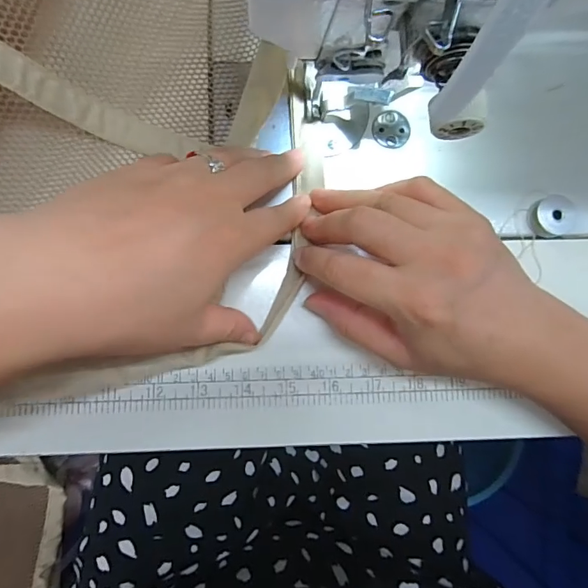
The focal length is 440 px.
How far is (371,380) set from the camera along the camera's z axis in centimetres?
26.7

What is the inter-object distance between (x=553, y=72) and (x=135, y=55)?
0.893 feet

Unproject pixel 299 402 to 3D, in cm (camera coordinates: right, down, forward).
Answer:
(0.2, 6.3, 26.2)

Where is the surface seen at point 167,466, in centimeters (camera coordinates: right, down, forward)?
(-10.1, 13.4, 34.8)

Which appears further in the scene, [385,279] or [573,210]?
[573,210]

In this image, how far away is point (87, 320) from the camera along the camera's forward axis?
0.497 feet

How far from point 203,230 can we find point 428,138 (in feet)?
0.578

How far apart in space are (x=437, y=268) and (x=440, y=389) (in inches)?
3.87

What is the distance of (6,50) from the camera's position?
0.706 feet

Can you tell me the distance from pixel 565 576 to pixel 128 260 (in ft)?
2.531

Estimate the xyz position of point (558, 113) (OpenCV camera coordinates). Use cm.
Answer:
(17.2, -11.9, 28.8)

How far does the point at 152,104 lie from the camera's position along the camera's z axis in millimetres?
266

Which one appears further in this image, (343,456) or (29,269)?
(343,456)

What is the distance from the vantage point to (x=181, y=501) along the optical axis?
35.3 cm

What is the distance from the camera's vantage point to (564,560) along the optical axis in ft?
2.129

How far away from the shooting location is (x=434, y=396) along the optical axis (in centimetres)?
27.1

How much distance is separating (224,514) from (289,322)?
202 mm

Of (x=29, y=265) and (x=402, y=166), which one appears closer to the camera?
(x=29, y=265)

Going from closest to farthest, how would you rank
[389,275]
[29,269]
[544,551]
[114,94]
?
[29,269] < [389,275] < [114,94] < [544,551]

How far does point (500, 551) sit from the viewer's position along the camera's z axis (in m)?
0.757

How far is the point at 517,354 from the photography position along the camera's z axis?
22.7 centimetres

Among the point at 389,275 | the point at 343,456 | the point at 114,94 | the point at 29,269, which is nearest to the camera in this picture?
the point at 29,269

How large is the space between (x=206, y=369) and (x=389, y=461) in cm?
23.3
